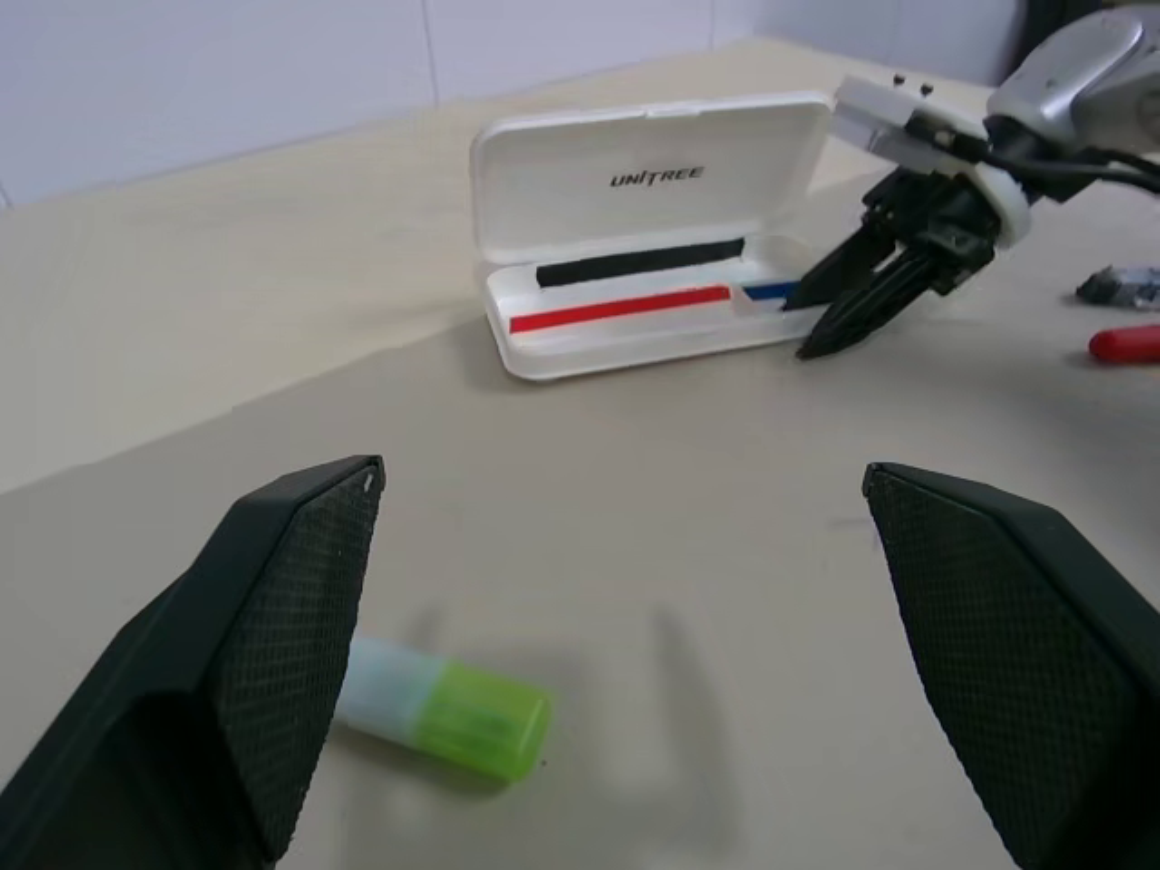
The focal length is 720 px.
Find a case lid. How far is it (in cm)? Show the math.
Pixel: (577, 185)
Opposite edges: (473, 196), (816, 161)
Apparent size = √((816 - 473)² + (196 - 161)²) = 345 px
True size ≈ 18.4 cm
Depth = focal length · true size / apparent size = 720 · 18.4 / 345 = 38.4 cm
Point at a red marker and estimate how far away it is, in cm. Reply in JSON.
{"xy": [1130, 345], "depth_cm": 34.7}
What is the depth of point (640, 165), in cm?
35.2
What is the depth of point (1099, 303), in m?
0.394
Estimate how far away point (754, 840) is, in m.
0.185
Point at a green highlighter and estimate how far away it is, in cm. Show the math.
Pixel: (481, 720)
Opposite edges: (427, 753), (457, 662)
Apparent size = √((457 - 427)² + (753 - 662)²) = 96 px
True size ≈ 2.7 cm
Depth = focal length · true size / apparent size = 720 · 2.7 / 96 = 20.3 cm
